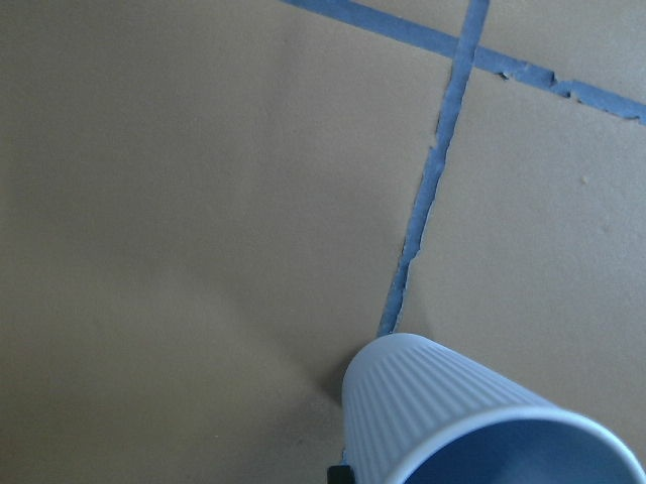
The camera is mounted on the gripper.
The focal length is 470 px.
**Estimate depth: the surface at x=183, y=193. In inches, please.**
around 8.2 in

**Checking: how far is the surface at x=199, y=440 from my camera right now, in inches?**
around 8.8 in

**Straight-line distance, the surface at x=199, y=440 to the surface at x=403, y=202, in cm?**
around 15.0 cm

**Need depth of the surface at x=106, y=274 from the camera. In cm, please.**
around 20.8 cm

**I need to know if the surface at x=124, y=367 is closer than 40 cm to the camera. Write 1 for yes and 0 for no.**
1

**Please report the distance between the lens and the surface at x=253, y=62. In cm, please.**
around 20.7 cm

